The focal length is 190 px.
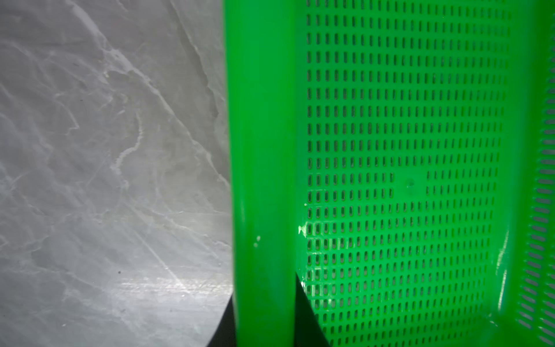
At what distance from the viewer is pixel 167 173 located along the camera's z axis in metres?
0.137

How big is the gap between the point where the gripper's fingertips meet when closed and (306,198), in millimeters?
62

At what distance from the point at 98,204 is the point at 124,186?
0.068 feet

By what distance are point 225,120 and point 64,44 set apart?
4.20 inches

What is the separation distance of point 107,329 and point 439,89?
298 mm

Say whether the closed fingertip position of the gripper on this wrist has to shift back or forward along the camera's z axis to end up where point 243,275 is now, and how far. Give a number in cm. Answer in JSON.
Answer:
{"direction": "back", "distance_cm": 3.7}

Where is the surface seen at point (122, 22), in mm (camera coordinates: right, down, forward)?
(-96, -87, 125)

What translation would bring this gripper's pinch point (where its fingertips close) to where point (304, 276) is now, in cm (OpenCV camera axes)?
(2.6, 2.6, 5.2)

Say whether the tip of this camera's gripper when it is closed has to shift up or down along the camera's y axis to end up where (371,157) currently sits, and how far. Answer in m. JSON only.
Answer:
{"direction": "up", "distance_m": 0.058}

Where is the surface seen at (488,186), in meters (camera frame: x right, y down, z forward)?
(0.181, 0.015, 0.162)

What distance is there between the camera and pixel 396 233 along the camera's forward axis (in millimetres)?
155

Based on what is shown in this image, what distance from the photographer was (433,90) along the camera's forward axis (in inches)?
5.78

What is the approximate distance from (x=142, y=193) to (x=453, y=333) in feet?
0.921

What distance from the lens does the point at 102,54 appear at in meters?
0.125

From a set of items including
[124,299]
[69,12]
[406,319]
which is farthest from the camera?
[406,319]

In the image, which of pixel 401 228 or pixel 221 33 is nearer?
pixel 221 33

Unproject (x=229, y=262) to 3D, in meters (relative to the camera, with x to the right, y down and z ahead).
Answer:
(-0.032, 0.068, 0.149)

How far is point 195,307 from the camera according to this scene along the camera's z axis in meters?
0.149

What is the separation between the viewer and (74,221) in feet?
0.436

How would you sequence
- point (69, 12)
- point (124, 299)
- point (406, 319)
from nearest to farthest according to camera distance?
point (69, 12) < point (124, 299) < point (406, 319)

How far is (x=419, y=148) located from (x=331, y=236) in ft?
0.305

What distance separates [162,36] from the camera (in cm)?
12.9

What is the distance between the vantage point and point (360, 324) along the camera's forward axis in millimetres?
157

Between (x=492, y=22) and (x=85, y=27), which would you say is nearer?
(x=85, y=27)

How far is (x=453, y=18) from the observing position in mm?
142

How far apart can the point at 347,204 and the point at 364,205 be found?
14 millimetres

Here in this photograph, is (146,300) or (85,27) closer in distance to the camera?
(85,27)
